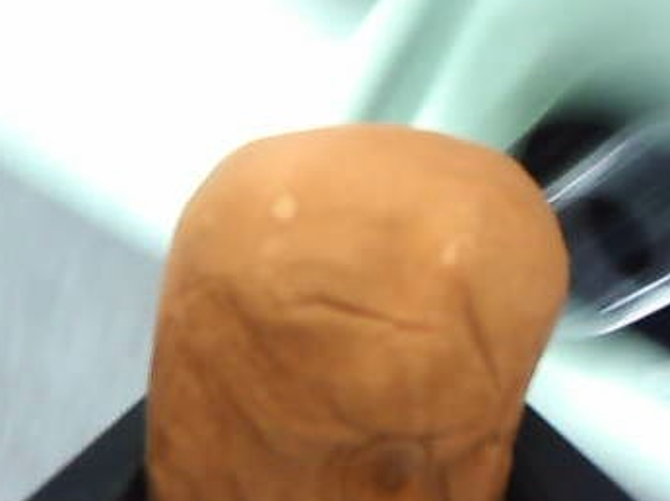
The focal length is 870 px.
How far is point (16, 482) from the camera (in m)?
0.292
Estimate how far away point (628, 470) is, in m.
0.199
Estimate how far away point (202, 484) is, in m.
0.096
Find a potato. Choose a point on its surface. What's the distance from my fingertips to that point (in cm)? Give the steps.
Where the fingertips would meet: pixel (321, 409), depth ≈ 12.3 cm
Potato: pixel (348, 397), depth ≈ 8.9 cm
Ahead = object depth - fingertip depth = 8.9 - 12.3 = -3.4 cm
Right of the fingertips ≈ 0.2 cm
Down from the fingertips ≈ -0.9 cm
Total distance = √(ahead² + right² + down²) = √((-3.4)² + 0.2² + (-0.9)²) = 3.5 cm
